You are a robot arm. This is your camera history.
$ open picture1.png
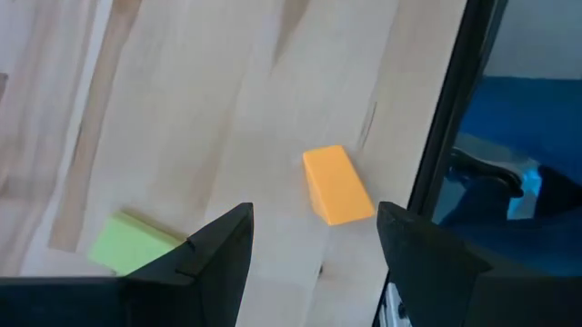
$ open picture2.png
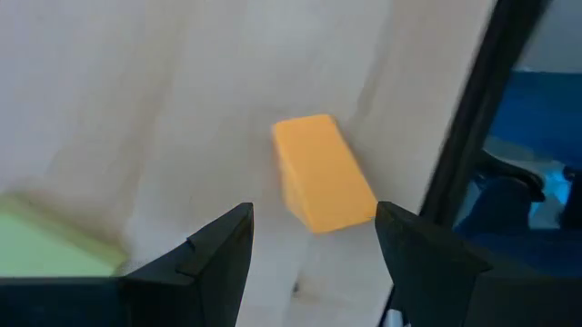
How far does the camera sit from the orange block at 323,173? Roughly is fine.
12 centimetres or so.
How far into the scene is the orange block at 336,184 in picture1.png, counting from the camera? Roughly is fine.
I'd say 19 centimetres.
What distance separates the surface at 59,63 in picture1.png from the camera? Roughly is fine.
I'd estimate 18 centimetres.
